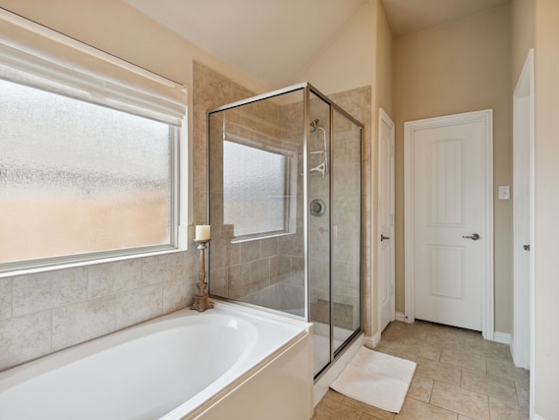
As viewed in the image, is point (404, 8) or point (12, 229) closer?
point (12, 229)

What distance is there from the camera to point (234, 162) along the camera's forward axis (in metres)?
2.18

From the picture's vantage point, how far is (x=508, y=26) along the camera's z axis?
2574mm

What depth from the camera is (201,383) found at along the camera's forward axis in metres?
1.61

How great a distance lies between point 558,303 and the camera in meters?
1.47

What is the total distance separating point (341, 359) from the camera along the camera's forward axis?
6.95ft

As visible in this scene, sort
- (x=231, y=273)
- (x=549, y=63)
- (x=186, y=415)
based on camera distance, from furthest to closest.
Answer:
(x=231, y=273), (x=549, y=63), (x=186, y=415)

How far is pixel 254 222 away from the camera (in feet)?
7.38

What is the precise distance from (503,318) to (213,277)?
2.59 metres

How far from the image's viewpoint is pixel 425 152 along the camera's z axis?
2.95 metres

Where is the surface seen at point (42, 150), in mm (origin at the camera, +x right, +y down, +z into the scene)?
(-1128, -281, 1356)

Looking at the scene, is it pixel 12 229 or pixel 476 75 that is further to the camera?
pixel 476 75

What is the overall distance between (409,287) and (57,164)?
3.11 metres

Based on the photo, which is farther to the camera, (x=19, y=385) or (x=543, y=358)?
(x=543, y=358)

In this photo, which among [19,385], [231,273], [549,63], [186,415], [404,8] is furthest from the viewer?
[404,8]

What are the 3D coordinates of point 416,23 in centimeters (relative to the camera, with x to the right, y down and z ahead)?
(136, -185, 285)

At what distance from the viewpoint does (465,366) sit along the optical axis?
2.19m

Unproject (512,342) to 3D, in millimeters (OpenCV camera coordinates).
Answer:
(1904, 1085, 2350)

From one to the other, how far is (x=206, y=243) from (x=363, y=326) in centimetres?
158

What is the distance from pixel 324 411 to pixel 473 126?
2733mm

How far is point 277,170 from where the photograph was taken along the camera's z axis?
2.16 meters

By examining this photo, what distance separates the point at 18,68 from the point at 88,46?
13.6 inches

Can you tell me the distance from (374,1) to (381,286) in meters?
2.51
